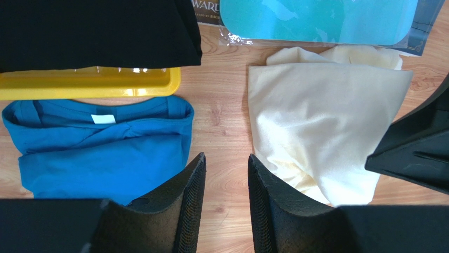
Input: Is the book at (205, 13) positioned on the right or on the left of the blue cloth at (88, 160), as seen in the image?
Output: Right.
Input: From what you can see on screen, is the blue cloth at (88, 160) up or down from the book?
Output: Down.
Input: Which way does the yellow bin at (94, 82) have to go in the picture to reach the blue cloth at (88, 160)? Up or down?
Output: Down.
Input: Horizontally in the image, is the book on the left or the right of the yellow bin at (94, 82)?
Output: Right.
